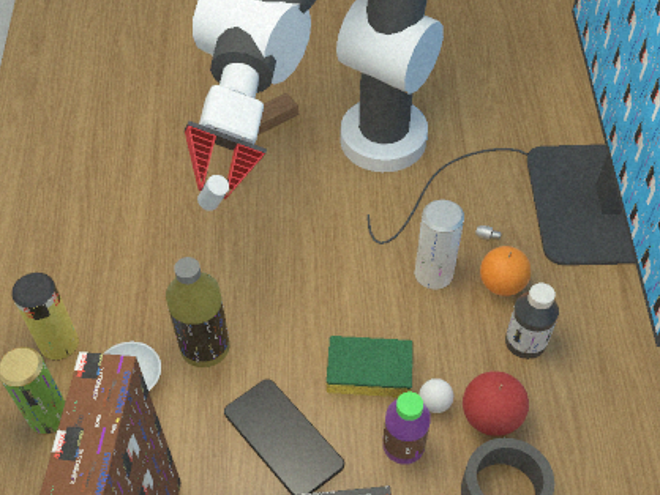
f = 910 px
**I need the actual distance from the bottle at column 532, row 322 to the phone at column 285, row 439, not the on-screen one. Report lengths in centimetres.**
Roughly 33.8 centimeters

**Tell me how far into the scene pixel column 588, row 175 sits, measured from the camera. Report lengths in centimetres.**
Roughly 136.3 centimeters

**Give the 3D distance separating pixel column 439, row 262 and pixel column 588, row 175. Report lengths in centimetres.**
Roughly 31.3 centimeters

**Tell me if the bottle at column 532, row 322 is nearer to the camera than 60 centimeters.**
No

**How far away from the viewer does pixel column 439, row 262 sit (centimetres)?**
Roughly 119.7 centimeters

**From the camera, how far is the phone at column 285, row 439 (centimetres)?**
Roughly 110.5 centimeters

